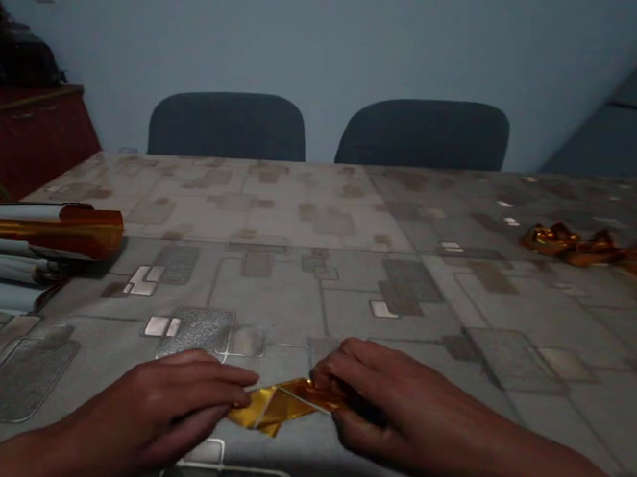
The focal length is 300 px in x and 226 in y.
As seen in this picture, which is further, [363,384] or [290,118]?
[290,118]

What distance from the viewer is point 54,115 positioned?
3.630 feet

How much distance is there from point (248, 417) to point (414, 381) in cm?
12.7

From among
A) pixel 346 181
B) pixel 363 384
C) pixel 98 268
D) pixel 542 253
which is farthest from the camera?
pixel 346 181

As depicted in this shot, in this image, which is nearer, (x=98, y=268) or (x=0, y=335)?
(x=0, y=335)

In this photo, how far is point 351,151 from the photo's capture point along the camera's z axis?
0.785m

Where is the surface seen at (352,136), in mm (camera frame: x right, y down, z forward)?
(77, -332, 770)

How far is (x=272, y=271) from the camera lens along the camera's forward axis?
38.5 cm

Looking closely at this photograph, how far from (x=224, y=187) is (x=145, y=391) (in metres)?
0.476

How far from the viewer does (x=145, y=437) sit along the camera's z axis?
0.167 metres

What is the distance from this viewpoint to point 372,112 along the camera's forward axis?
0.731 m

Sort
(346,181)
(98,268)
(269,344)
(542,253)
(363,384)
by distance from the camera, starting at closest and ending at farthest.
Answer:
1. (363,384)
2. (269,344)
3. (98,268)
4. (542,253)
5. (346,181)

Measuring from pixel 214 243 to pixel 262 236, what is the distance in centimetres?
7.2

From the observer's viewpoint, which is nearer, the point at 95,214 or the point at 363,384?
the point at 363,384

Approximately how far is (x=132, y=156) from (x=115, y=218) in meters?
0.410

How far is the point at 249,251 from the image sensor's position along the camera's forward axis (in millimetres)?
411

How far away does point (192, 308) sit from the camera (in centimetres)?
31.1

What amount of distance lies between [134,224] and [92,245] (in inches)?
3.76

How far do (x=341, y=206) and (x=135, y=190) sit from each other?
385 mm

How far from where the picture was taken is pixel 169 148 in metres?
0.674

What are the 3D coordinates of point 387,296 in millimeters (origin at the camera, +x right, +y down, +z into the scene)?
(77, 90, 383)

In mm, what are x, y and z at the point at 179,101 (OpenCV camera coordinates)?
(-320, -425, 644)

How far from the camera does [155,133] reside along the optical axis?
0.685m
